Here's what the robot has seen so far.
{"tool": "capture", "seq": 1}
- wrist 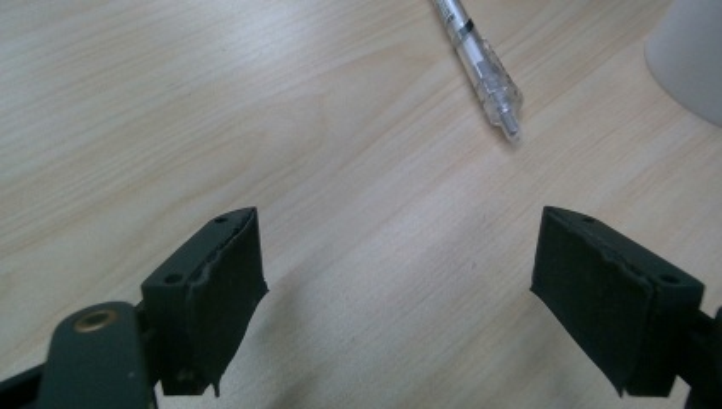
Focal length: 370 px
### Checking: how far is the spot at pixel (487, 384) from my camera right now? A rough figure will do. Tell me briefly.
Around 0.11 m.

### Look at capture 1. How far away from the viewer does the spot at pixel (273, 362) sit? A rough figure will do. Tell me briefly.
It's about 0.11 m away.

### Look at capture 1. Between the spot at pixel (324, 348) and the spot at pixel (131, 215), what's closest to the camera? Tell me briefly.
That would be the spot at pixel (324, 348).

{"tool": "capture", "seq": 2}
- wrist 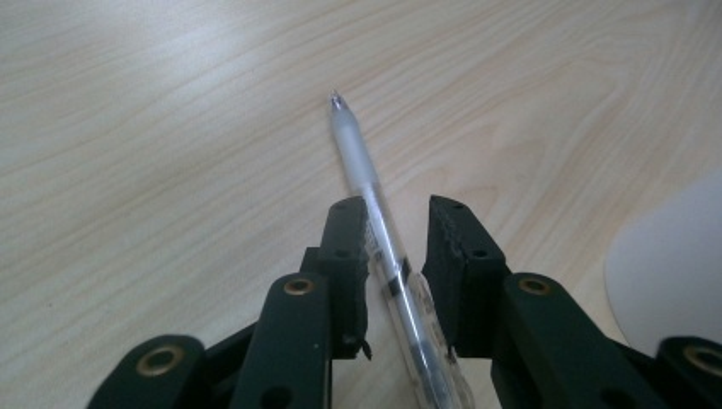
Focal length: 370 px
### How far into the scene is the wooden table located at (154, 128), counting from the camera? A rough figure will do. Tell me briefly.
Close to 0.16 m.

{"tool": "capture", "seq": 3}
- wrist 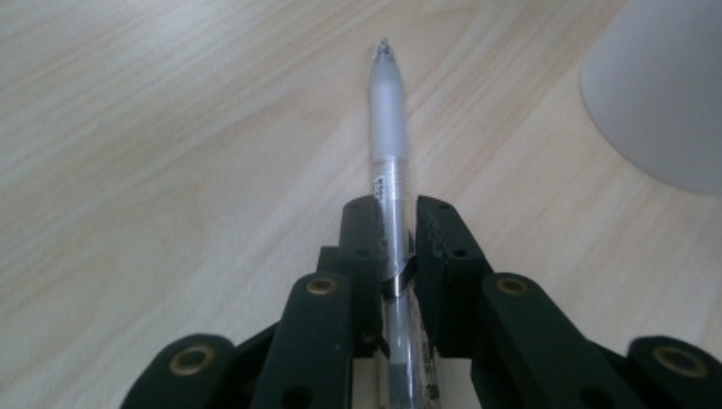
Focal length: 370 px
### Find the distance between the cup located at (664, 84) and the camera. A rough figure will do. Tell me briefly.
Looks like 0.11 m.

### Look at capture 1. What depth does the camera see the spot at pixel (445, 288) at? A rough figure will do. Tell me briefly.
Looks like 0.12 m.

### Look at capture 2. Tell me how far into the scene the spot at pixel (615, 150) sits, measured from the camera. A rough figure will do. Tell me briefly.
That's 0.18 m.

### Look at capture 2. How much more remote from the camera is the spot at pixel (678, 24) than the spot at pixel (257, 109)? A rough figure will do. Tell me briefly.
My estimate is 0.08 m.

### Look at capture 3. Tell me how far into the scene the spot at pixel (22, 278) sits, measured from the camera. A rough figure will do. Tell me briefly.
About 0.10 m from the camera.

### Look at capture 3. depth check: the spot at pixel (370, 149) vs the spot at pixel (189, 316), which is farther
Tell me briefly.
The spot at pixel (370, 149), I'd say.

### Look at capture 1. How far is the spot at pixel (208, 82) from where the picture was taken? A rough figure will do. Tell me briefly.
The spot at pixel (208, 82) sits about 0.17 m away.

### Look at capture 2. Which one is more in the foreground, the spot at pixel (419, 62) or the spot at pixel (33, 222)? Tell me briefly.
The spot at pixel (33, 222) is in front.

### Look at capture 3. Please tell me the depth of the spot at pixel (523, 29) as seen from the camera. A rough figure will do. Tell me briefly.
Maybe 0.16 m.

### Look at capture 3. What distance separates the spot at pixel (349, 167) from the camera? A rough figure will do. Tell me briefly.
Roughly 0.13 m from the viewpoint.

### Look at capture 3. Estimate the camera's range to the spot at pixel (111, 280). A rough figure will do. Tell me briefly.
About 0.11 m from the camera.

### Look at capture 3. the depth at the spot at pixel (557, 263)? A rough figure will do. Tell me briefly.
It's 0.12 m away.

